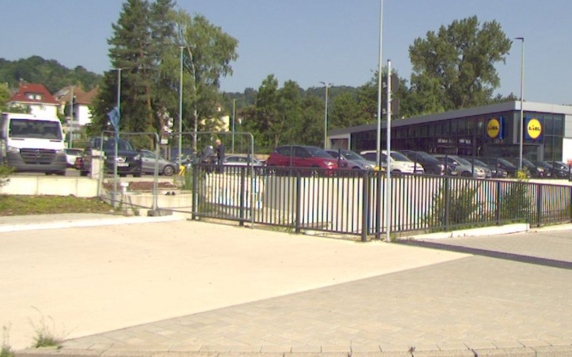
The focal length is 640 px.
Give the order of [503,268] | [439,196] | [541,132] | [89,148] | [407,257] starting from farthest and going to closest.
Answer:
[541,132]
[439,196]
[89,148]
[407,257]
[503,268]

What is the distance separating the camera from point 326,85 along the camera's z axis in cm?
5834

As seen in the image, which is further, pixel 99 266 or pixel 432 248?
pixel 432 248

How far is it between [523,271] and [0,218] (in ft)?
37.9

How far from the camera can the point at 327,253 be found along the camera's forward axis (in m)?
10.2

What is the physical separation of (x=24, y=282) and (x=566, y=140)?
6079cm

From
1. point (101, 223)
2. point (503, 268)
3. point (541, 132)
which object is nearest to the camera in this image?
point (503, 268)

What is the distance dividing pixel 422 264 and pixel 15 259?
576cm

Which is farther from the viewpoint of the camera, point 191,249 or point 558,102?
point 558,102

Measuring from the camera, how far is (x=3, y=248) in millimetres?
10488

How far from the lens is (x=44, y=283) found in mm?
7779

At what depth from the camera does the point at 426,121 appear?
69.2m

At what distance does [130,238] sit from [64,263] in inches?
103

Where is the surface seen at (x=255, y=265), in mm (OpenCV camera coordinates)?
(-405, 1159, 8990)

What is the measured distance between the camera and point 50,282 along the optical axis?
7758 millimetres

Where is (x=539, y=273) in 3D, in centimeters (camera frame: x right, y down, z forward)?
(342, 123, 835)

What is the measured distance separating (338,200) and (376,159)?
279 centimetres

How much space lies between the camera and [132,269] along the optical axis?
8.71m

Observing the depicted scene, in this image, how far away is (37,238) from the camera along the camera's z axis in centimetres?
1161

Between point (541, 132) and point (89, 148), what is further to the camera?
point (541, 132)

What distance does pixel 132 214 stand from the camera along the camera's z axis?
17677 mm

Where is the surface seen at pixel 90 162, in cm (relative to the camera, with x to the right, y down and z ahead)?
(-551, -46, 1899)

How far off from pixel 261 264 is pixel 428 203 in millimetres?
20218
